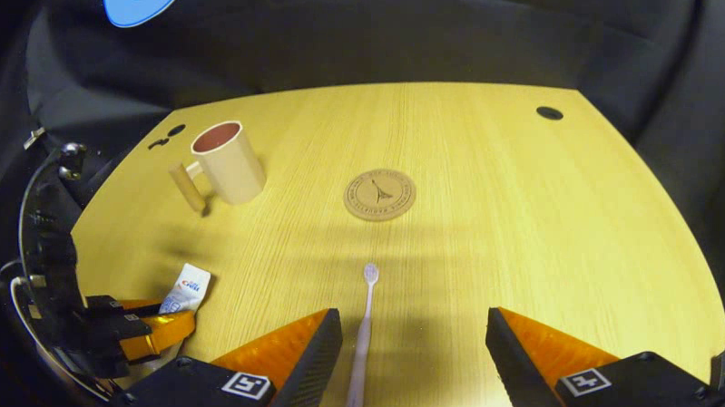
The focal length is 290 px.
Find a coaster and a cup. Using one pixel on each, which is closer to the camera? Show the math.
Coaster: pixel (379, 194), depth ≈ 36.9 cm
Cup: pixel (227, 162), depth ≈ 32.2 cm
Depths: 32.2 < 36.9
Closer: cup
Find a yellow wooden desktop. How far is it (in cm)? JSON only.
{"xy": [544, 236], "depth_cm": 30.6}
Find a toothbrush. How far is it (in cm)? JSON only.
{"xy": [361, 344], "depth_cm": 22.0}
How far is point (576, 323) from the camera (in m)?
0.222
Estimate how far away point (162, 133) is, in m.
0.541
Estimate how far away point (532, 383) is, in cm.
7.2
